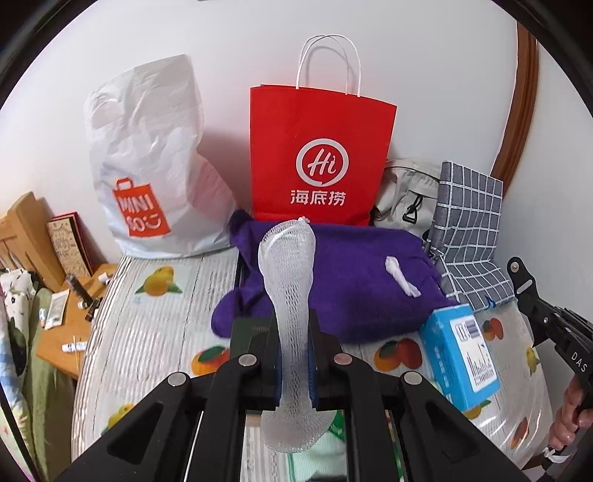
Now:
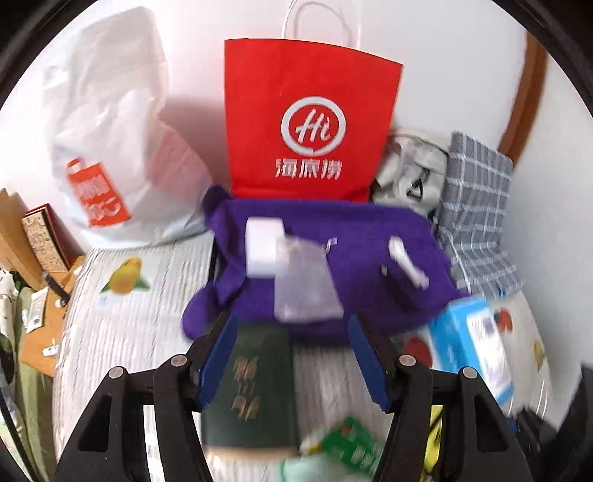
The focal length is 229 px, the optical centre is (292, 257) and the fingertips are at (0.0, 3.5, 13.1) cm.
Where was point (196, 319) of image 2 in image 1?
[225, 317]
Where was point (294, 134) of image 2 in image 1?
[306, 169]
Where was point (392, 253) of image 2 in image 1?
[388, 268]
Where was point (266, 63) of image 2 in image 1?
[284, 109]
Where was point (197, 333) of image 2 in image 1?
[224, 328]
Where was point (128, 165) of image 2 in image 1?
[173, 188]
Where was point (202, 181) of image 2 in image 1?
[229, 204]
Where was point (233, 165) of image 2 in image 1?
[255, 193]
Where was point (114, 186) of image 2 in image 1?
[158, 204]
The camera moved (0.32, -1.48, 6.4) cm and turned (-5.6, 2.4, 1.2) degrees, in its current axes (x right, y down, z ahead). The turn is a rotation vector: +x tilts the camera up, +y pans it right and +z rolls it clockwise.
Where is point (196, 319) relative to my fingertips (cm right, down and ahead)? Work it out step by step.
In image 1: (225, 317)
Lens distortion: too large to triangulate
Depth ≈ 21.1 cm
Right of the camera ≈ -9.7 cm
Down from the camera ≈ 6.2 cm
Offset = (right, down, depth) − fingertips = (-9.7, 6.2, 21.1) − (0.0, 3.5, 13.1) = (-9.7, 2.7, 8.0) cm
Between the fingers? no
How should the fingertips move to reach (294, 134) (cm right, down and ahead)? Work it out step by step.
In image 1: (306, 169)
Lens distortion: too large to triangulate
Depth ≈ 26.5 cm
Right of the camera ≈ 0.3 cm
Down from the camera ≈ -15.9 cm
Offset = (right, down, depth) − fingertips = (0.3, -15.9, 26.5) − (0.0, 3.5, 13.1) = (0.3, -19.4, 13.4) cm
Between the fingers? no
